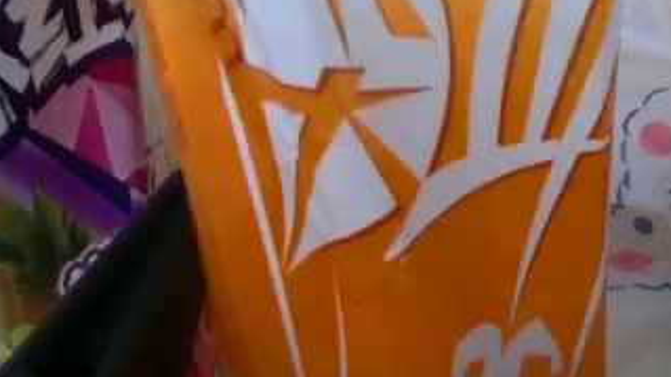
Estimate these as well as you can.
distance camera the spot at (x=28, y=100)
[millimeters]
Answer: 104
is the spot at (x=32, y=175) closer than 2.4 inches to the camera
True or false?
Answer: false
